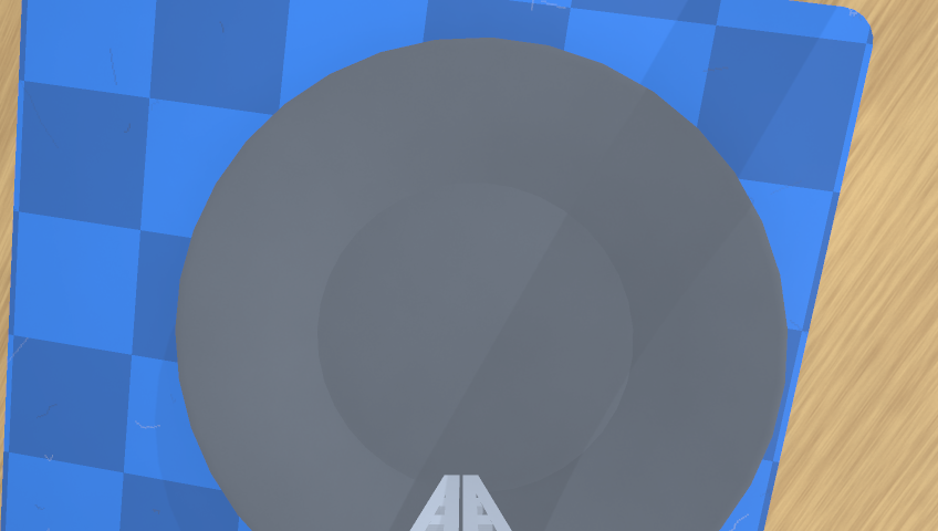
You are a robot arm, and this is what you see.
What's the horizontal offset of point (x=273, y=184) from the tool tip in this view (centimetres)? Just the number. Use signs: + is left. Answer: +6.8
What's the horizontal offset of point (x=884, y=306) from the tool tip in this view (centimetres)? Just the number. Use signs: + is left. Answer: -16.0
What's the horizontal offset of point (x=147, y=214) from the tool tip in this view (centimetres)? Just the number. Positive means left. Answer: +12.8
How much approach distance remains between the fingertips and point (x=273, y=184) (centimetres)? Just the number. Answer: 5.5
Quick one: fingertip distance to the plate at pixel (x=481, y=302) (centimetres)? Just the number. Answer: 7.2
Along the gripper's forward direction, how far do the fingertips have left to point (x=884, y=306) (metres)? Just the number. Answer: 0.054
